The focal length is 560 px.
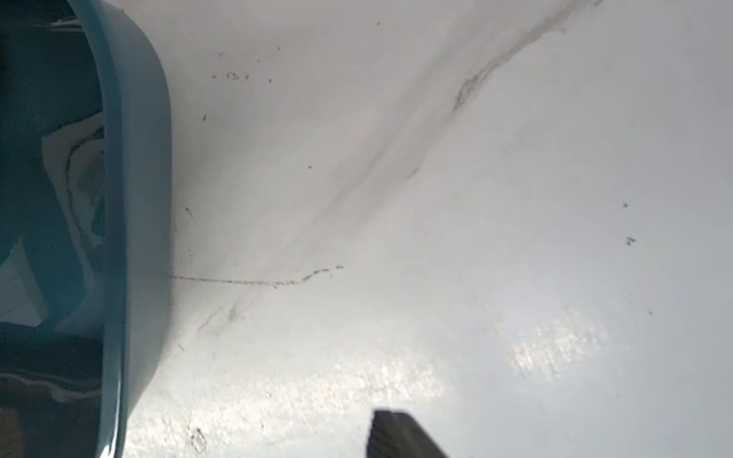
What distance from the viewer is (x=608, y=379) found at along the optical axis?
19.2 cm

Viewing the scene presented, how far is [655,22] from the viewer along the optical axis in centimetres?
17.2

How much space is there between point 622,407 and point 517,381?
0.03 meters

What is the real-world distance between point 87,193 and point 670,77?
17.8 cm

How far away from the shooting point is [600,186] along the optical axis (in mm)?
181

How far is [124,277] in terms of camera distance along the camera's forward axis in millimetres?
125

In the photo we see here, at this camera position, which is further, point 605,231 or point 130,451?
point 130,451

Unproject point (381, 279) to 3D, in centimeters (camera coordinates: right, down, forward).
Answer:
(0.3, 1.4, 18.8)

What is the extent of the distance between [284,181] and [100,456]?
0.09m

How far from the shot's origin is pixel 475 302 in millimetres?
189

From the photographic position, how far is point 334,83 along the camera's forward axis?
176 millimetres

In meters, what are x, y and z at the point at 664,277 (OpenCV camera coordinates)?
(0.076, 0.010, 0.186)

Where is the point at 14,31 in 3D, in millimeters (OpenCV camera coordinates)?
(-126, -65, 171)

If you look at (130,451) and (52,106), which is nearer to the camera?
(52,106)

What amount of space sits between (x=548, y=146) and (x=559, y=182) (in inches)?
0.39

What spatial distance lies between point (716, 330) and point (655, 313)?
1.4 cm

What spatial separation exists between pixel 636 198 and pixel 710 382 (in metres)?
0.05

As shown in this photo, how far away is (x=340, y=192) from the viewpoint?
183 mm

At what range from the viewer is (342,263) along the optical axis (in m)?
0.19

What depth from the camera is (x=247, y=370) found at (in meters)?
0.20

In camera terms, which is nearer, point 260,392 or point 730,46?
point 730,46
